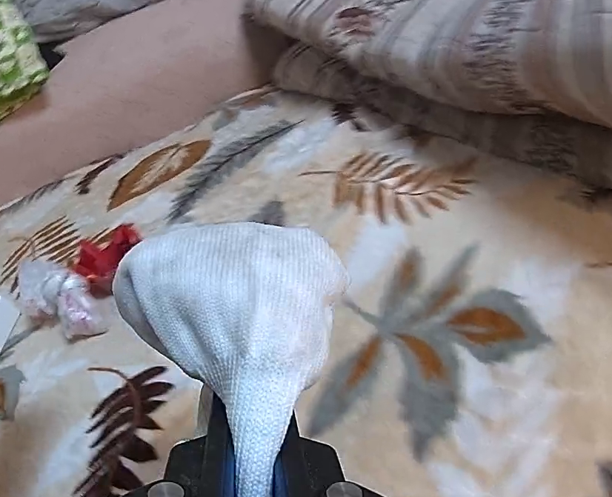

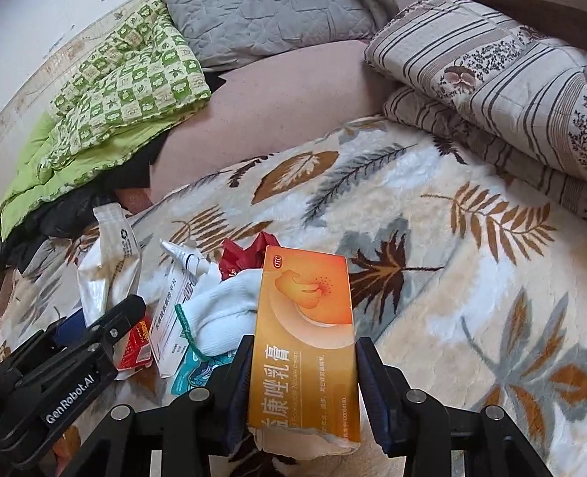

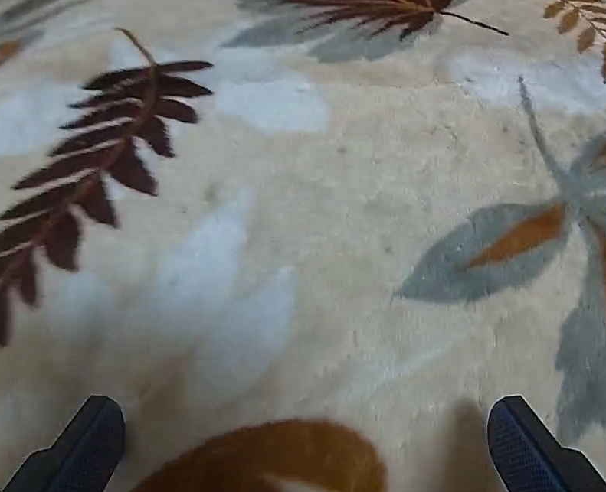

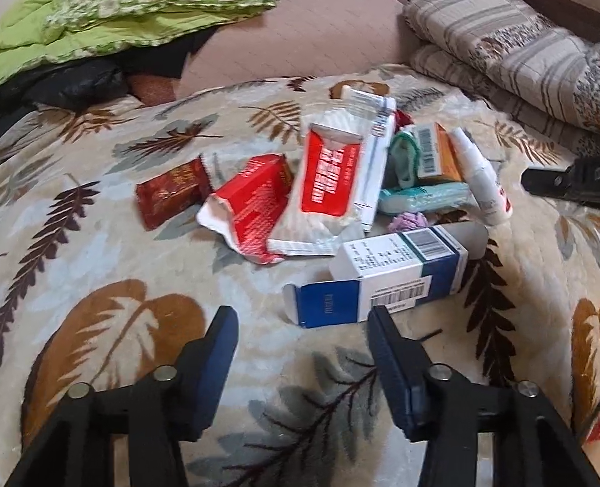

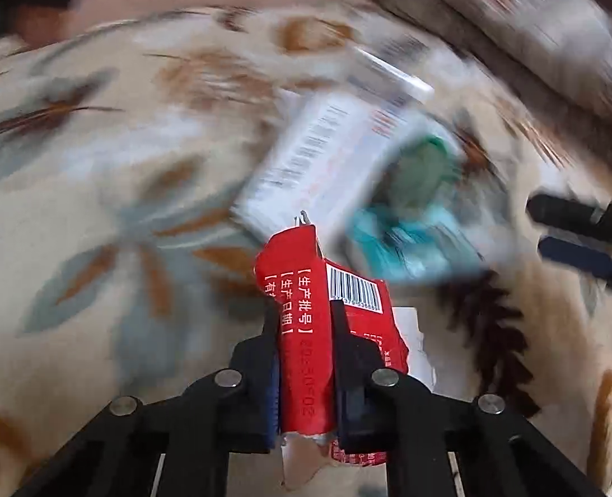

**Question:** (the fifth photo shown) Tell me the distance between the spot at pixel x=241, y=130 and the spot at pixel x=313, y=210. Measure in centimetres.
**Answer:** 10.7

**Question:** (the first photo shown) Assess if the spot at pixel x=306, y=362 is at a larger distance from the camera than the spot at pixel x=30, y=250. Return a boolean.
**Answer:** False

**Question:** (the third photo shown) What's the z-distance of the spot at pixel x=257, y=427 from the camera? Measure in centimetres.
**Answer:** 11.3

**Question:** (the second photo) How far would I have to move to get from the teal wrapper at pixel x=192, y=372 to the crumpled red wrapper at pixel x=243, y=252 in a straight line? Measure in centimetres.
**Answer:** 12.5

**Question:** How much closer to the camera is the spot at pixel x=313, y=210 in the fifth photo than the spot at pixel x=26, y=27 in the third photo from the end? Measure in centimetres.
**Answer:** 7.7

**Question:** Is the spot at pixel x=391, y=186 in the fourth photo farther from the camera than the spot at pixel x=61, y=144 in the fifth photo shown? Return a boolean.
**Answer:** True

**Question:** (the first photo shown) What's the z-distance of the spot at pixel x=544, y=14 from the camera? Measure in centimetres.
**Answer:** 27.6

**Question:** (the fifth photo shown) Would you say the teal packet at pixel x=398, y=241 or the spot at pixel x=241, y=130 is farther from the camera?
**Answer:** spot at pixel x=241, y=130

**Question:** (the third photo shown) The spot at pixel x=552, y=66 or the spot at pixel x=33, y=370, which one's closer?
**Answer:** spot at pixel x=33, y=370

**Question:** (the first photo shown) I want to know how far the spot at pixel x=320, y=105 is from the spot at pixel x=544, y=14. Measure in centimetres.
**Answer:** 39.1

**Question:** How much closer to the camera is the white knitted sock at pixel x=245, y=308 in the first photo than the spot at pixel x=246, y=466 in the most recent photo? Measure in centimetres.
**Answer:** 2.2

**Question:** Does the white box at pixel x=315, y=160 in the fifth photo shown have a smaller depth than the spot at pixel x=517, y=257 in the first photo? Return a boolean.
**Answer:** True

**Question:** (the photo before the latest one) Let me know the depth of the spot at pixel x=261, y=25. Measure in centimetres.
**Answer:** 50.4

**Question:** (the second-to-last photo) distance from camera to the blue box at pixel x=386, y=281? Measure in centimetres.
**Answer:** 16.4

